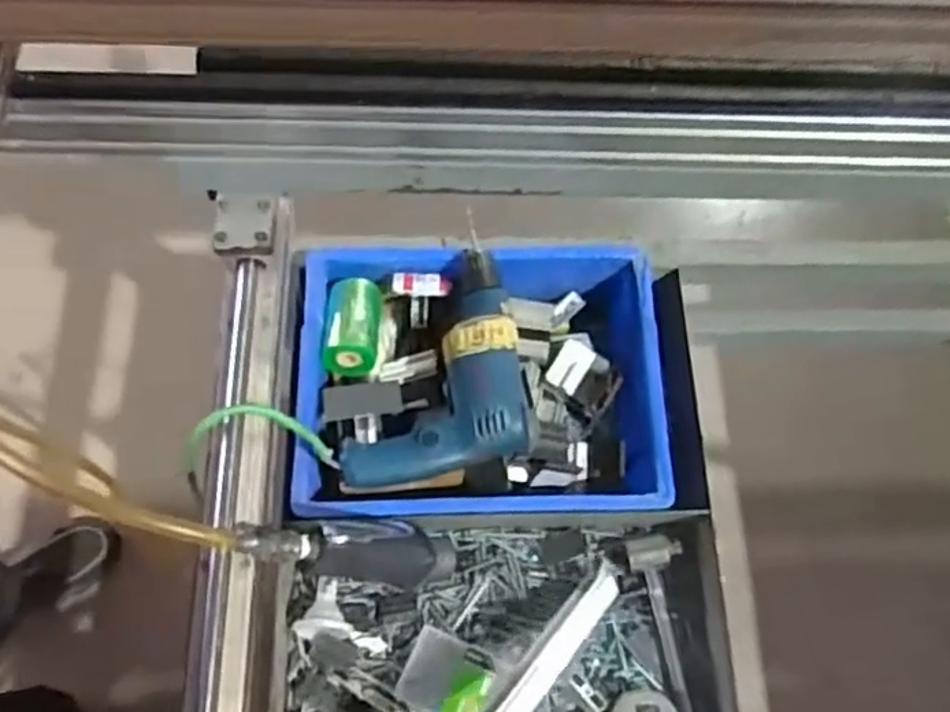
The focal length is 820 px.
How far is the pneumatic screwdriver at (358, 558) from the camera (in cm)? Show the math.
Edges: (233, 527), (456, 564)
Physical size across the view ≈ 19.1 cm
Size in the image = sqrt((456 - 233)^2 + (564 - 527)^2) = 226 px
Depth = focal length * physical size / size in the image = 820 * 19.1 / 226 = 69.3 cm
